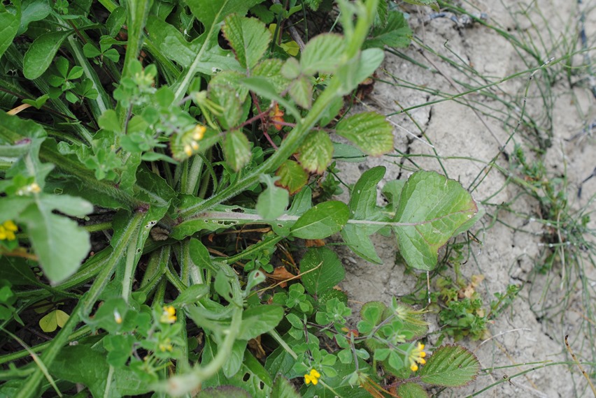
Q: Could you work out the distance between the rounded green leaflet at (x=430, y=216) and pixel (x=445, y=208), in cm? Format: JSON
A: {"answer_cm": 0.9}
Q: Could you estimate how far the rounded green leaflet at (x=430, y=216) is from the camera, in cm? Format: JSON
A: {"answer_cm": 34.8}
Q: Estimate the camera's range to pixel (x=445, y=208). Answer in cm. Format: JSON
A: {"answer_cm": 34.5}
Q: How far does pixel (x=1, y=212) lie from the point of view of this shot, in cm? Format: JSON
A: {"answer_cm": 25.5}
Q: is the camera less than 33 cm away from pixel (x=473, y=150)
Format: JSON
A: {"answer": false}
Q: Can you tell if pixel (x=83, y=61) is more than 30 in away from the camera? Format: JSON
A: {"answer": false}
